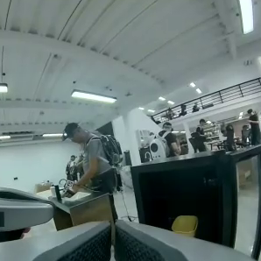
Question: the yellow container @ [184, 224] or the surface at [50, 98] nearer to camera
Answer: The yellow container @ [184, 224].

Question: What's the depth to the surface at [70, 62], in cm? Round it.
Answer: 217 centimeters.

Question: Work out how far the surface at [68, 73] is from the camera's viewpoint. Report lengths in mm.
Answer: 2443 millimeters.

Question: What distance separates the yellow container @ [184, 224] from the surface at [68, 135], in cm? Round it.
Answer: 150 centimeters.

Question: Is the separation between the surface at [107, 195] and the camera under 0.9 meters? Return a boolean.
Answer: False

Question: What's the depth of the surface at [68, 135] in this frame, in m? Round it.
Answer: 1.54 meters.

